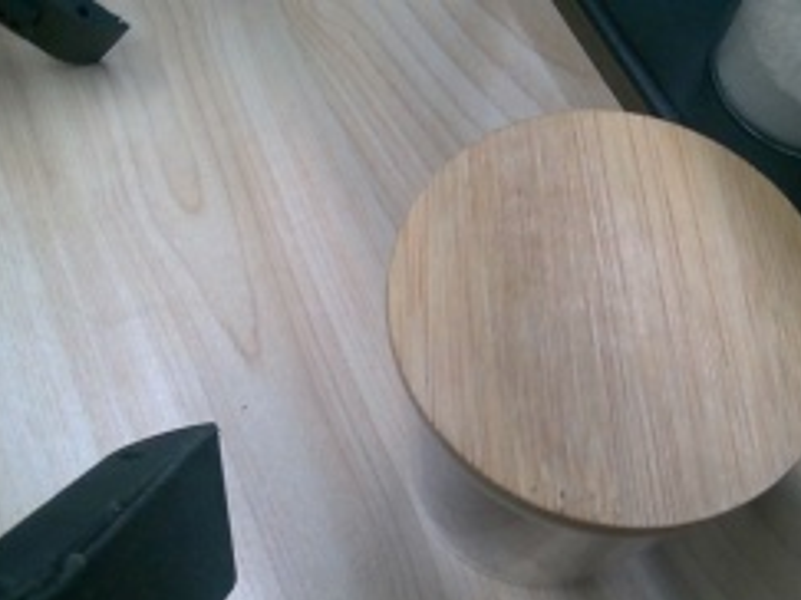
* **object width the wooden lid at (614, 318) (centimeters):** 7
